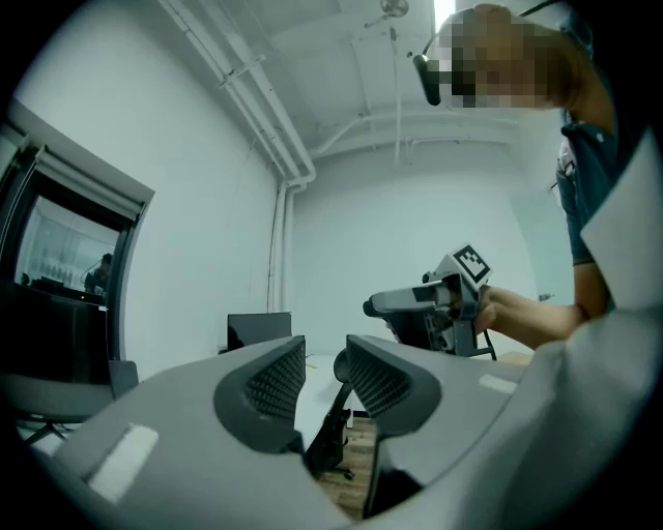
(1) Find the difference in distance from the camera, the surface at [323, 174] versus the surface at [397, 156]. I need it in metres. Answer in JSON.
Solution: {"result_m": 0.53}
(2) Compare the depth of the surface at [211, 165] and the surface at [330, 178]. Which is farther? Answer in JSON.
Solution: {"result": "surface at [330, 178]"}
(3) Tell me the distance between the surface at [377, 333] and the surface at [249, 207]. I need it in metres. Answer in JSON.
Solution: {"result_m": 1.70}
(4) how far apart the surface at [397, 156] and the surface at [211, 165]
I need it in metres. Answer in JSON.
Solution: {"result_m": 1.96}
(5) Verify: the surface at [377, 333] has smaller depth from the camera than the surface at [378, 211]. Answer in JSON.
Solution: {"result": true}
